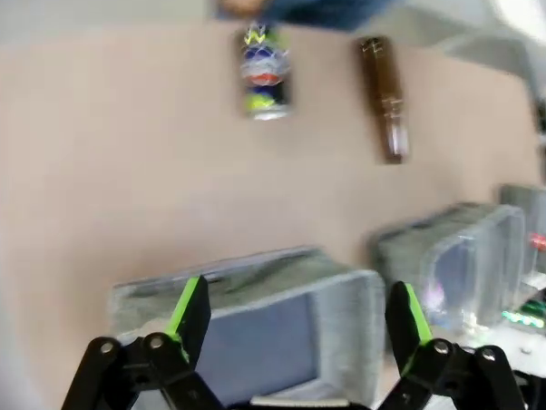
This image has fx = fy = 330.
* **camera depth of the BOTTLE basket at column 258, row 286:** 33.3 cm.
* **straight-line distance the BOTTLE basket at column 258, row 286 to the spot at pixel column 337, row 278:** 8.2 cm.
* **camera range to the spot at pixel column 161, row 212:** 35.8 cm.
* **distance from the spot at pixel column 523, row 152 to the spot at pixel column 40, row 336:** 104.7 cm.
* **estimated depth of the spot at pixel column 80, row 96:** 32.1 cm.
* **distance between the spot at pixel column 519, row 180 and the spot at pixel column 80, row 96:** 90.1 cm.
